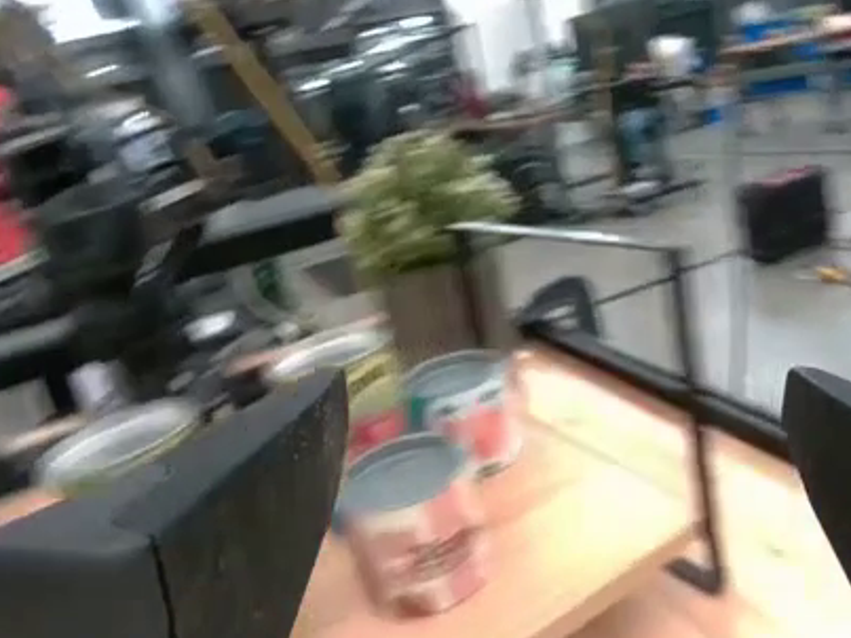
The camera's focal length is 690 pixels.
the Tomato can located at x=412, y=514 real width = 0.059 meters
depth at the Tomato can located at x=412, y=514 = 0.286 meters
